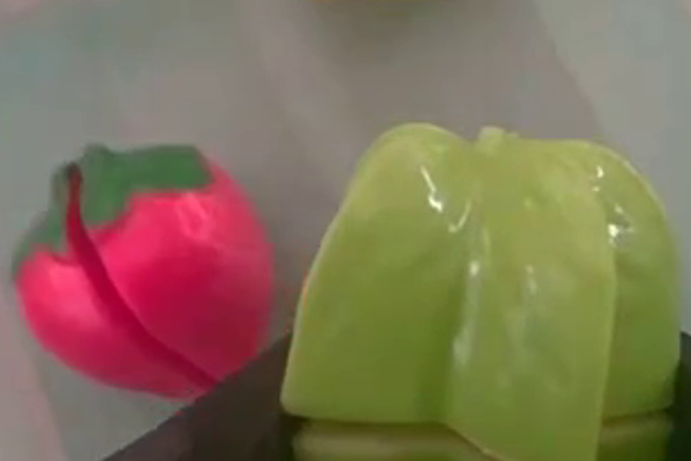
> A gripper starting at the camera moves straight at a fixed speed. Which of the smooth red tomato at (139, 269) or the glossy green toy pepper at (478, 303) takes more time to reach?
the smooth red tomato
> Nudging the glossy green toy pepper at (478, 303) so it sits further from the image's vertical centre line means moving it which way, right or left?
right
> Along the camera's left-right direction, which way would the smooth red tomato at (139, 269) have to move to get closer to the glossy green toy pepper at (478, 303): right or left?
right
